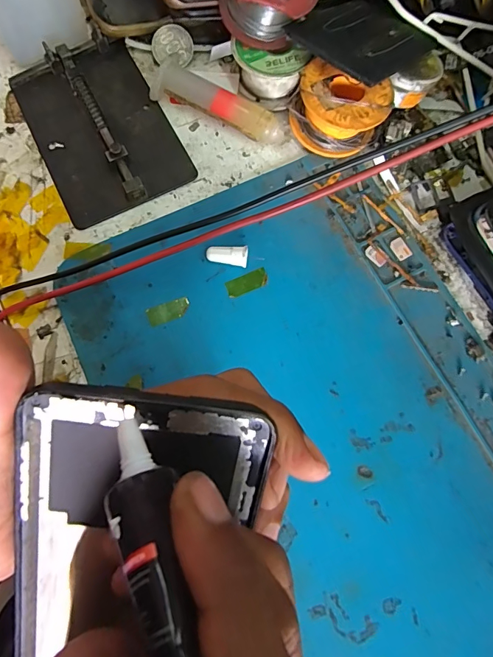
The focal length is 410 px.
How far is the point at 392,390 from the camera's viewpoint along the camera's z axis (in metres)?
0.229

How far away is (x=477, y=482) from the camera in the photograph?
228 millimetres

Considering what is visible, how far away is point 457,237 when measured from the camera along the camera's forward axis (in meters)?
0.247

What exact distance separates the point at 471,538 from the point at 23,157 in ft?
1.027

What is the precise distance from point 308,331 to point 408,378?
56 mm

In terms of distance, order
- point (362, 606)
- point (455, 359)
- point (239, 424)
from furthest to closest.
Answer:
point (455, 359) > point (362, 606) > point (239, 424)

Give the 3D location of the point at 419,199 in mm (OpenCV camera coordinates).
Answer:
(104, -82, 254)

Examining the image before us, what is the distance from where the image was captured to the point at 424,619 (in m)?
0.214

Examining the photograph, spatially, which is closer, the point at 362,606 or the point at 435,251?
the point at 362,606

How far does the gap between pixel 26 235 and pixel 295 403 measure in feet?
0.577

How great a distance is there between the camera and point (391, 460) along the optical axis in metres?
0.224

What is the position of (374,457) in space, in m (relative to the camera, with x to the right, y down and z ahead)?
(0.061, 0.060, 0.223)

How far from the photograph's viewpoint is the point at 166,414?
119 mm

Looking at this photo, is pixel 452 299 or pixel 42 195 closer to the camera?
pixel 42 195

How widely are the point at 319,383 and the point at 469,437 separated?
0.078 meters

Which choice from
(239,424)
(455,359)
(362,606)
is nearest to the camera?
(239,424)

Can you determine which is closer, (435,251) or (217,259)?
(217,259)

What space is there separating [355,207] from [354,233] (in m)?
0.017

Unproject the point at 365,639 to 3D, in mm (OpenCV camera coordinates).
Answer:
(50, 132, 209)

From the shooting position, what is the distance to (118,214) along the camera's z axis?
22.6 cm

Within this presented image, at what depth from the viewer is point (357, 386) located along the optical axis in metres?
0.227

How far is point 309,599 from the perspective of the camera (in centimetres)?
20.9

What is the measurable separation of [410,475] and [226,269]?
13.8 cm
